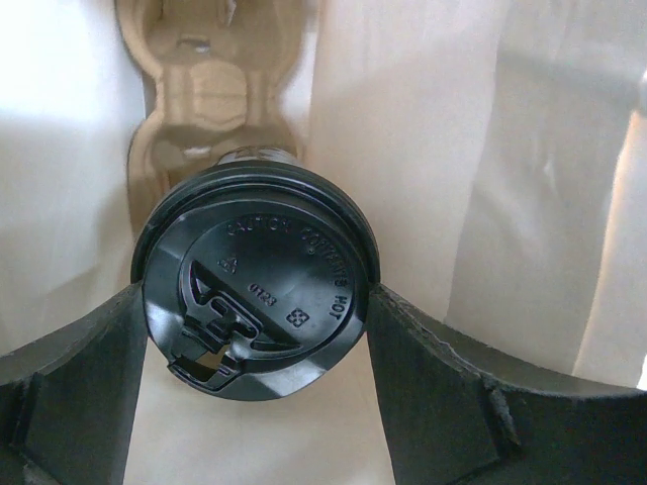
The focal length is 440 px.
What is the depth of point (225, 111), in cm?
22.8
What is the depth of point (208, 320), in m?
0.152
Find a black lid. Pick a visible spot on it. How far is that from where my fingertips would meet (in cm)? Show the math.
Where the fingertips would meet: at (258, 293), depth ≈ 15.0 cm
Black lid: at (254, 267), depth ≈ 14.4 cm
Forward = object depth - fingertip depth = 14.4 - 15.0 = -0.6 cm
Right of the fingertips ≈ -0.1 cm
Down from the fingertips ≈ -0.9 cm
Straight-line distance = √(forward² + right² + down²) = √((-0.6)² + (-0.1)² + (-0.9)²) = 1.1 cm
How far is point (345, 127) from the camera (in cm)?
23.3
